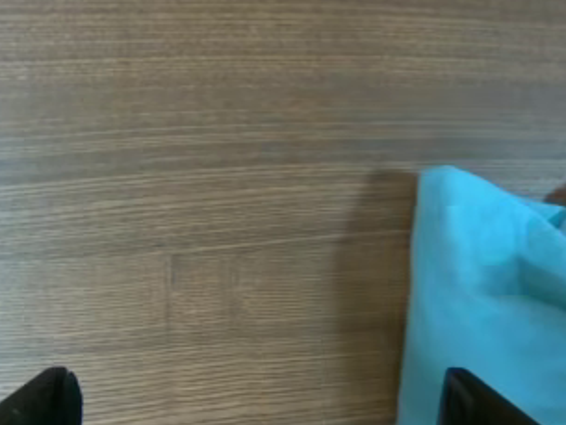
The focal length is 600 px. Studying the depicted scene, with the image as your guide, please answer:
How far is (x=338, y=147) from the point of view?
363 mm

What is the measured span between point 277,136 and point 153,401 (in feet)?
0.54

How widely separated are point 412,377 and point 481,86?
0.614ft

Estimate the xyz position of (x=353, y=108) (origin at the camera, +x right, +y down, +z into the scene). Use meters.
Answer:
(0.043, -0.063, 0.366)

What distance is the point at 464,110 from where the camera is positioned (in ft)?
1.26

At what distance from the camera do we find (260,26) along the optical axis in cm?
35.3

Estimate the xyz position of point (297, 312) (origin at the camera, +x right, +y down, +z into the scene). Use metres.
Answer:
(0.008, 0.058, 0.353)

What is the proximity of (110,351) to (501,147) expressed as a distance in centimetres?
26.9

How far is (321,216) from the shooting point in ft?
1.18

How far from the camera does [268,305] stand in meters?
0.35

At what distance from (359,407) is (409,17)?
9.45 inches

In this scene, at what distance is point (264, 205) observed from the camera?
350mm

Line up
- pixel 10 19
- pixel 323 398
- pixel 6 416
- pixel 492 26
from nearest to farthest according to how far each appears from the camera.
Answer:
pixel 6 416 → pixel 10 19 → pixel 323 398 → pixel 492 26

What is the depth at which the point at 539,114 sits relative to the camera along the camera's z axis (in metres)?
0.40

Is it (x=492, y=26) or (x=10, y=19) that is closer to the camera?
(x=10, y=19)

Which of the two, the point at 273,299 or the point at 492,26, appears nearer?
the point at 273,299

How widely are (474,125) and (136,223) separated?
218 mm

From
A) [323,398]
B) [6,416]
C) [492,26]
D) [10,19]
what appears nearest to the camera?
[6,416]

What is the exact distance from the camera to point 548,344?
353 mm

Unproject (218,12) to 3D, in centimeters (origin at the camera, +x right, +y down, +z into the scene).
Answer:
(-3.8, -11.8, 34.7)

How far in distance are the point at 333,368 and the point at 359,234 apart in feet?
0.26

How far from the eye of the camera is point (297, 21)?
0.36 m

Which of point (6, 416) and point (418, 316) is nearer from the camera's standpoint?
point (6, 416)
